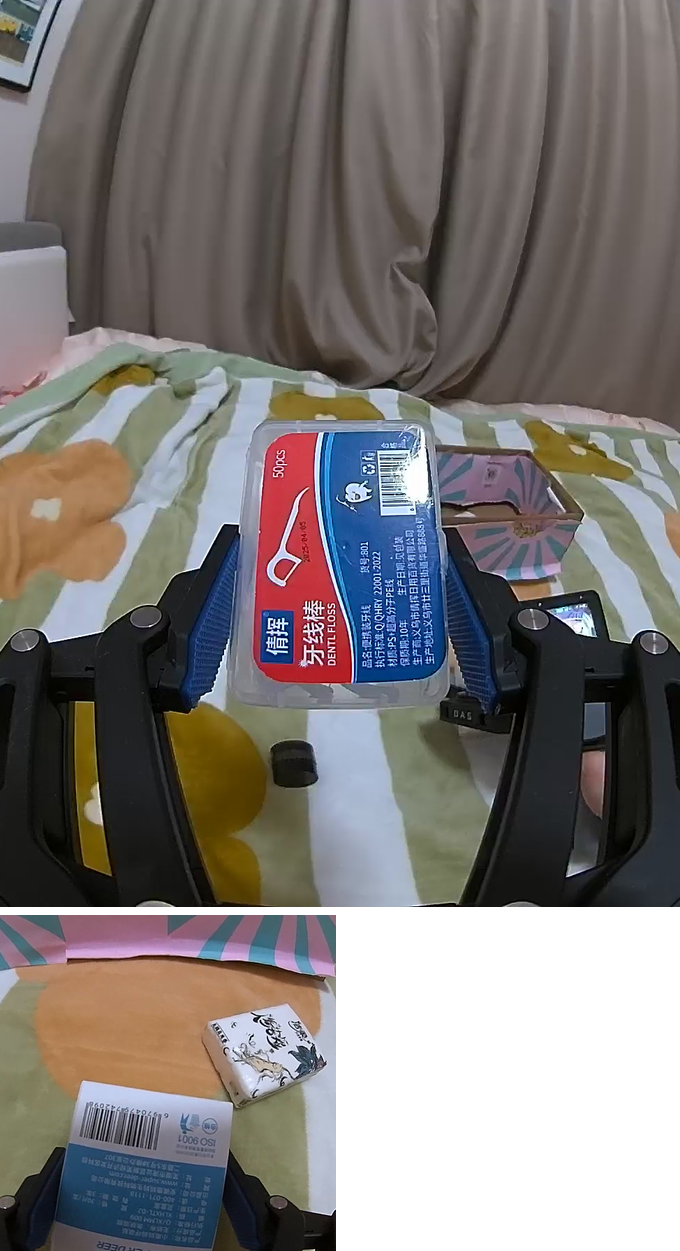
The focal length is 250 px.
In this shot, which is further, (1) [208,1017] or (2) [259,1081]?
(1) [208,1017]

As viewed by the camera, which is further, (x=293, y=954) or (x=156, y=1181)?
(x=293, y=954)

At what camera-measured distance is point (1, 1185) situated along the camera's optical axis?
93 mm

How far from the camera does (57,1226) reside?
0.255 ft

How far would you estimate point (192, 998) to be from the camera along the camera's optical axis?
153mm

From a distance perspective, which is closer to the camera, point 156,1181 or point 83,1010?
point 156,1181

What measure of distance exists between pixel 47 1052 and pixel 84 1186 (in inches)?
3.16

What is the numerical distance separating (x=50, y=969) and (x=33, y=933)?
45 millimetres

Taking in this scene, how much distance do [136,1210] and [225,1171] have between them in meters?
0.037

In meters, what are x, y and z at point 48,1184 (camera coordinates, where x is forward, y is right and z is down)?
(0.076, -0.043, 0.037)

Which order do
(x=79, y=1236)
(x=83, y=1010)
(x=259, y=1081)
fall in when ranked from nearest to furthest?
(x=79, y=1236), (x=259, y=1081), (x=83, y=1010)

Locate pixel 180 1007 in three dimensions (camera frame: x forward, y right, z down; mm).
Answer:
(147, 9, -47)

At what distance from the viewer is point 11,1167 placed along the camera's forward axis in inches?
3.89

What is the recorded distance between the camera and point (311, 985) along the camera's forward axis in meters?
0.171

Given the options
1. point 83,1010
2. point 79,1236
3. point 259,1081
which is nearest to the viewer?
point 79,1236

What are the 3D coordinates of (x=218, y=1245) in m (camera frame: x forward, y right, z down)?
(0.093, 0.025, 0.074)

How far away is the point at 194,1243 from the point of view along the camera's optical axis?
8.1 cm

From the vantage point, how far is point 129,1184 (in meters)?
0.083

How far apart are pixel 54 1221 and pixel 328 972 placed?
0.257 meters

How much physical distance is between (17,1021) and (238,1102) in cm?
13.9

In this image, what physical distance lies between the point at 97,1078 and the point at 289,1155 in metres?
0.106

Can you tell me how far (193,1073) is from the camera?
0.128m

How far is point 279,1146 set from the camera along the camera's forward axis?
113 mm
